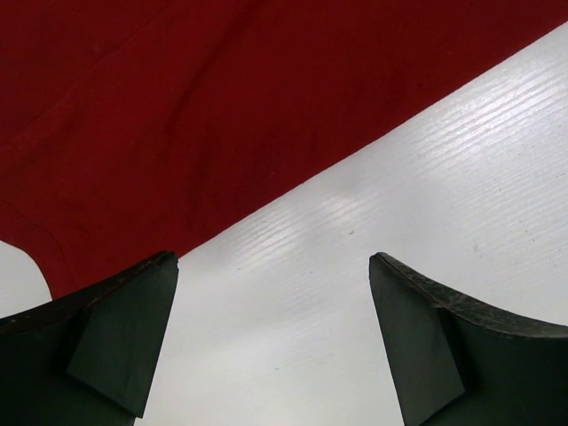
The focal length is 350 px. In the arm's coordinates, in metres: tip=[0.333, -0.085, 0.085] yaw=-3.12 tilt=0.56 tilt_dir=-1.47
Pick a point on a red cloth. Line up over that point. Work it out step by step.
Red cloth: pixel (158, 119)
Going straight down, the gripper lands at: (282, 206)
Gap right in the image ~ -0.069 m
Gap up in the image ~ 0.053 m
Image right, in the arm's axes = (cos(yaw), sin(yaw)) = (cos(-3.12), sin(-3.12)) = (-1.000, -0.022)
Image up, in the arm's axes = (-sin(yaw), cos(yaw)) = (0.022, -1.000)
Move = gap right * image right + gap up * image up = -0.069 * (-1.000, -0.022) + 0.053 * (0.022, -1.000) = (0.070, -0.051) m
New position = tip + move = (0.333, -0.085) + (0.070, -0.051) = (0.403, -0.136) m
Distance to move = sqrt(0.070**2 + (-0.051)**2) = 0.087 m
Lined up already (within 0.02 m)? 0.087 >= 0.02, so no
